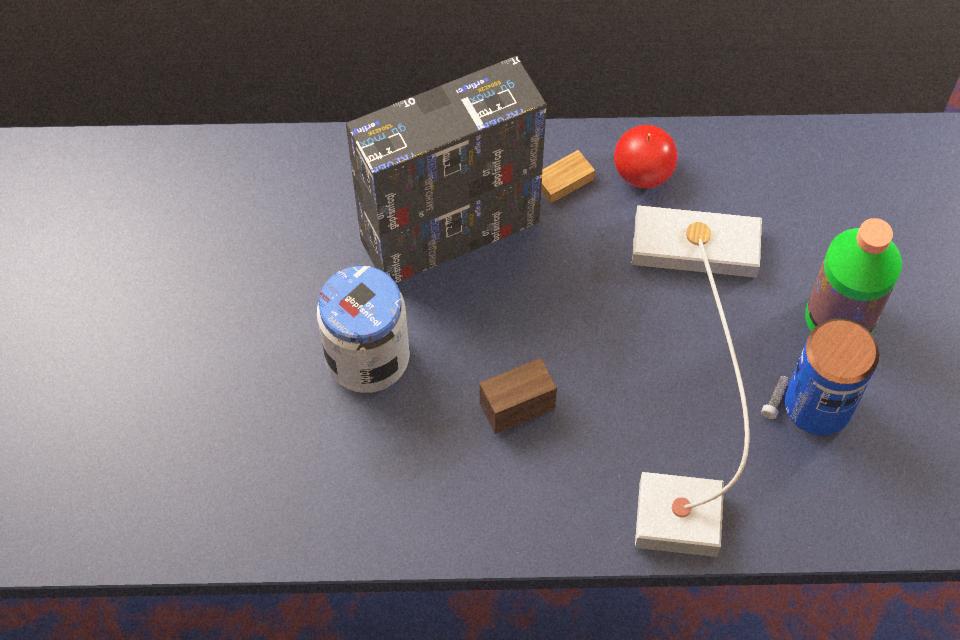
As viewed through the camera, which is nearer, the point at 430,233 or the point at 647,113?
the point at 430,233

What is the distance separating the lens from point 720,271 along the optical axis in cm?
160.6

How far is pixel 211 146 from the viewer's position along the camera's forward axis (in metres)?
1.685

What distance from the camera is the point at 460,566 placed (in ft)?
4.813

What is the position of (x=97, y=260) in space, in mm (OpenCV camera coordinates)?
(-389, -60, 1620)

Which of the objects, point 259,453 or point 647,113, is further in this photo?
point 647,113

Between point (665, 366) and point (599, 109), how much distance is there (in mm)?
759

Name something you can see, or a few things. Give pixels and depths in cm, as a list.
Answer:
- bolt (775, 399): 153.3 cm
- jar (363, 329): 145.1 cm

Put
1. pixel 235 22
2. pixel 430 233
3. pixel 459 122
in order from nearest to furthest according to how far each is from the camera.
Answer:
pixel 459 122 → pixel 430 233 → pixel 235 22

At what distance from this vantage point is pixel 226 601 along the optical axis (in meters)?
2.247

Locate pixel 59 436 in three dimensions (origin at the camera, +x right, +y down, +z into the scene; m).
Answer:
(-0.403, 0.112, 1.528)

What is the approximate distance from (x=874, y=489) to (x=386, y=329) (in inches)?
19.06

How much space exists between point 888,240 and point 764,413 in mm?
209

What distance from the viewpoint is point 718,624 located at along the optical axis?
223.1cm

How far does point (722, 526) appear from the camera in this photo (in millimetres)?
1485

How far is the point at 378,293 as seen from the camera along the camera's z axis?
1468 mm

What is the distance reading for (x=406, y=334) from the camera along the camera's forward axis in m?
1.513

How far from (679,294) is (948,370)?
272 millimetres
